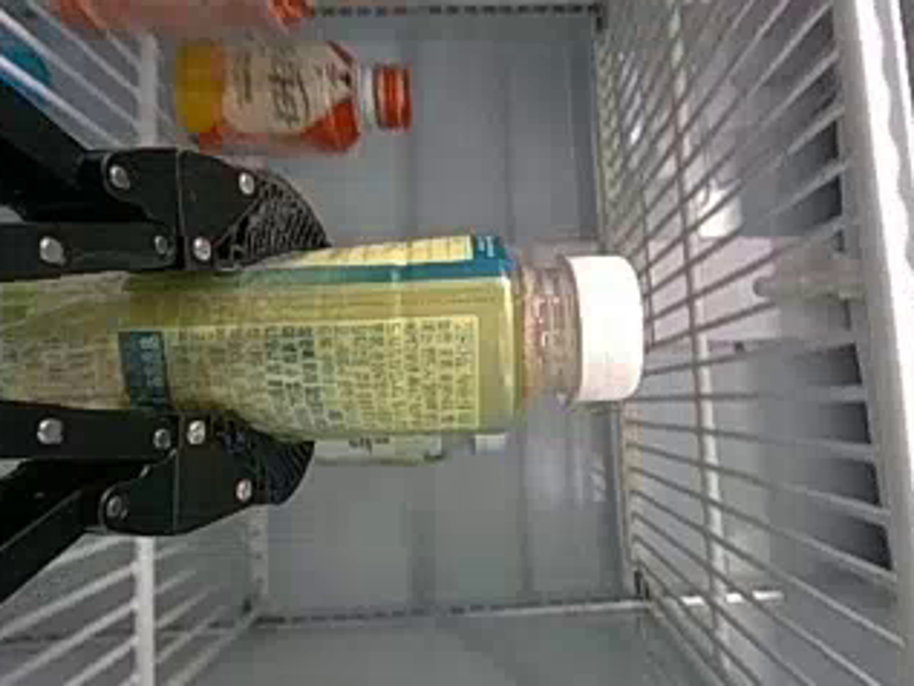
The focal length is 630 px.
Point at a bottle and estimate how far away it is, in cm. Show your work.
Position in the image: (292, 99)
Edge pixels: (177, 98), (410, 98)
Size in pixels = 410 - 177 = 233 px
Physical size ≈ 12.7 cm
Distance from the camera = focal length * physical size / size in pixels = 630 * 12.7 / 233 = 34.3 cm
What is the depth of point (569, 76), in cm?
52.7
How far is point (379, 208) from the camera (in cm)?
50.5
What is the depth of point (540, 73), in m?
0.525
